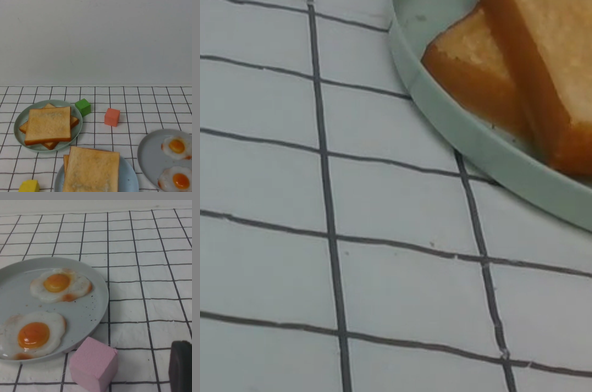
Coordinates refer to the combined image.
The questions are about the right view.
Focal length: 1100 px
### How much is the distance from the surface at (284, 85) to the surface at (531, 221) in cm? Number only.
9.1

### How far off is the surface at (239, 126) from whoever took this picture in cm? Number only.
34.5

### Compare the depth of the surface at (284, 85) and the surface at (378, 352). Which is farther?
surface at (284, 85)

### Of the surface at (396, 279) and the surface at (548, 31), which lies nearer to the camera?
surface at (396, 279)

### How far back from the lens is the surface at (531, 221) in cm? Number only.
35.7

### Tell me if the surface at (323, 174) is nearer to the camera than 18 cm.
Nope

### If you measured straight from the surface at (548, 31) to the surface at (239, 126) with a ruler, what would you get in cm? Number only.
10.7

